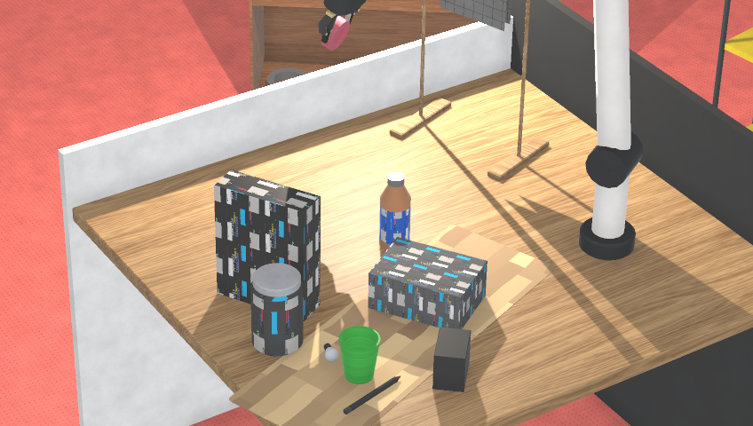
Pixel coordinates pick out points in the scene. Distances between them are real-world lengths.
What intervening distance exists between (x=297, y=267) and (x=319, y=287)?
0.293 feet

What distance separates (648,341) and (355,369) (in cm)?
50.8

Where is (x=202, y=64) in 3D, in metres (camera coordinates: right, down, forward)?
(-0.451, -0.385, 5.540)

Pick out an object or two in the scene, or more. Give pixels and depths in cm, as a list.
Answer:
- pen (371, 395): 343.6 cm

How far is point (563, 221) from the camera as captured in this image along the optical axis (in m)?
3.877

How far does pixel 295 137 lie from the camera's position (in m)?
4.103

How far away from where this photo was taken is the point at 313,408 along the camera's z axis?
341.8 cm

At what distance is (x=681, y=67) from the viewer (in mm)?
5568

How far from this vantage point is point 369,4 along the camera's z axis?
16.916 ft

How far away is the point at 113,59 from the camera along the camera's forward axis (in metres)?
5.556

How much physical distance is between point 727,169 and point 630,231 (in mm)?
211

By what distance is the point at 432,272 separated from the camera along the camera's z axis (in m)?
3.609

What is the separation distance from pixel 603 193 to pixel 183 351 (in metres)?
0.966

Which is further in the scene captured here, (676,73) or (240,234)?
(676,73)

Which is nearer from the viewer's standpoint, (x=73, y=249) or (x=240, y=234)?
(x=240, y=234)

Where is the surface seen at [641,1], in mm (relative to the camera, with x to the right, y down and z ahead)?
(726, -580, 5866)

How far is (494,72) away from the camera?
4316 mm

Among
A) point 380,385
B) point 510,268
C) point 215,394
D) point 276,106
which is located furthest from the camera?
point 215,394
